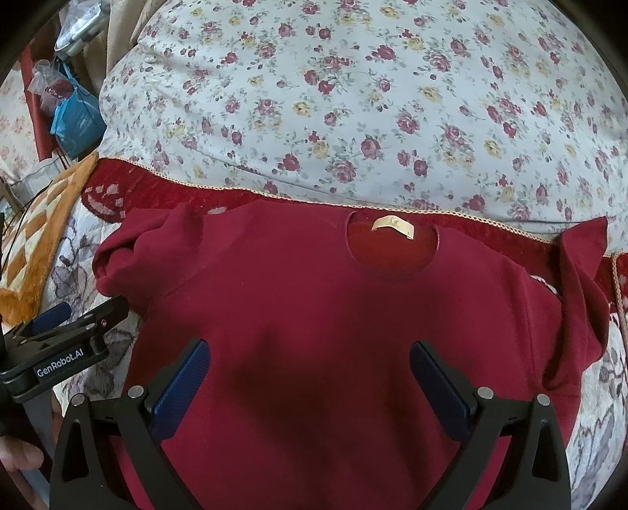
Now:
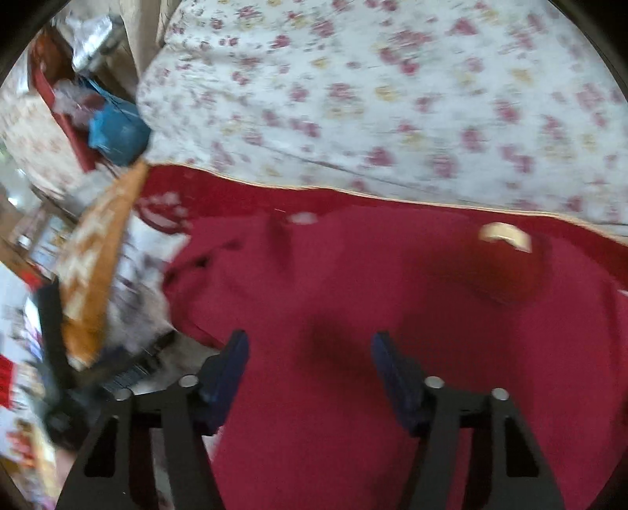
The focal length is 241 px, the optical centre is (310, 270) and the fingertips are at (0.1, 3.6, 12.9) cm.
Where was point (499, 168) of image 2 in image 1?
[396, 172]
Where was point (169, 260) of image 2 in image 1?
[100, 242]
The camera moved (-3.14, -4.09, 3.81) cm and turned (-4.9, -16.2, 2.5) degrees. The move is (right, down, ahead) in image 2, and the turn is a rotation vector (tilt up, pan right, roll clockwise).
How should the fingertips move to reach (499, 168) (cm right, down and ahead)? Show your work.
In image 1: (396, 172)
Lens distortion: too large to triangulate
Estimated depth ≈ 18.1 cm
Right of the camera ≈ 20.2 cm
Down from the camera ≈ -10.9 cm
Offset = (right, down, depth) - fingertips = (20.2, -10.9, 18.1) - (0.1, 3.6, 12.9) = (20.1, -14.5, 5.2) cm
Between the fingers? no
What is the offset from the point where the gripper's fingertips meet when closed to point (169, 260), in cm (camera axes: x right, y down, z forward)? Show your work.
In image 1: (100, 242)
Lens distortion: too large to triangulate
Estimated depth ≈ 29.6 cm
Right of the camera ≈ -19.7 cm
Down from the camera ≈ -1.4 cm
Offset = (right, down, depth) - fingertips = (-19.7, -1.4, 29.6) - (0.1, 3.6, 12.9) = (-19.8, -5.0, 16.7) cm
Between the fingers? no
